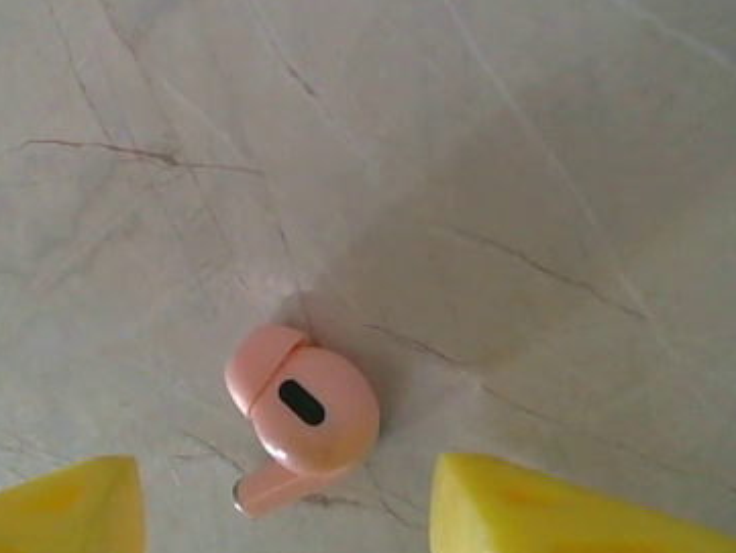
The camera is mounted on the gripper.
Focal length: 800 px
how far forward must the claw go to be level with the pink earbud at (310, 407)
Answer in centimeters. About 1.2 cm
